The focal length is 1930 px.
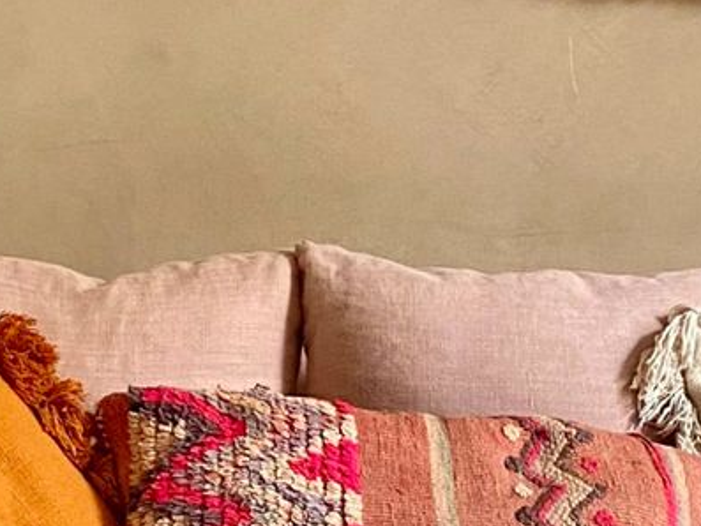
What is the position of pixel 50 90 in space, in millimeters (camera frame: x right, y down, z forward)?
(-395, -227, 2528)

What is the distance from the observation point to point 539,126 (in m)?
2.62

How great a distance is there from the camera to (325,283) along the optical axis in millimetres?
2282

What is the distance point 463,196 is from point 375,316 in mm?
426

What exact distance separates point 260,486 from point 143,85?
0.75 m

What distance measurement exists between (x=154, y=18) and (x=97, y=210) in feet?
0.88

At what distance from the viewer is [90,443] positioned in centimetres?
207

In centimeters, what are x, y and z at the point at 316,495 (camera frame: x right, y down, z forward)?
(-4, 23, 199)

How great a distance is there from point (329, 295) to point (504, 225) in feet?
1.41

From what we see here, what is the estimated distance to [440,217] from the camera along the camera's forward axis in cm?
261

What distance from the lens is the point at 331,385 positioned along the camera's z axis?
224 cm

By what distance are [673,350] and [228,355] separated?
50 centimetres

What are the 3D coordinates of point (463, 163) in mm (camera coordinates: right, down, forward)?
(148, -133, 2613)

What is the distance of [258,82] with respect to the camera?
8.42 ft

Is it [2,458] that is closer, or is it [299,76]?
[2,458]

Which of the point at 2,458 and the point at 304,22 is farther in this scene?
the point at 304,22

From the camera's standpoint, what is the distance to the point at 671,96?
8.65 ft

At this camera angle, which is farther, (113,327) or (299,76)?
(299,76)

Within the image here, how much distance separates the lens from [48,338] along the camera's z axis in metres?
2.17

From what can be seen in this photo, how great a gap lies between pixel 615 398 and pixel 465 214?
461mm

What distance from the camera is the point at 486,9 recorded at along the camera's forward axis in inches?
102
